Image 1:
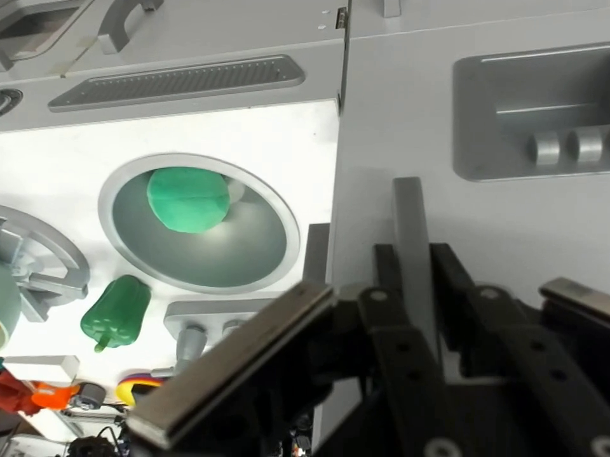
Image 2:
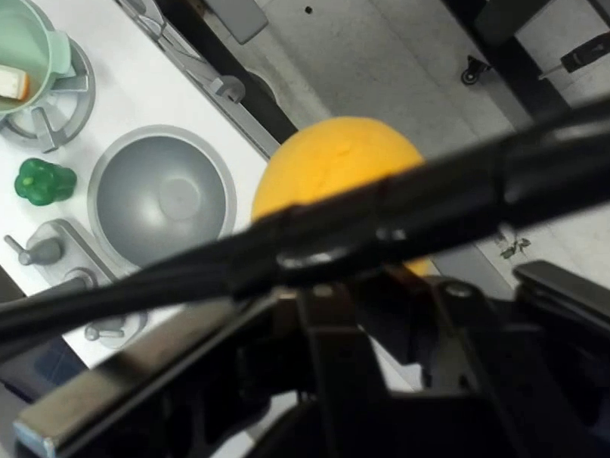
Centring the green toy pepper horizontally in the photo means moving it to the right.
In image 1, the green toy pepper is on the left.
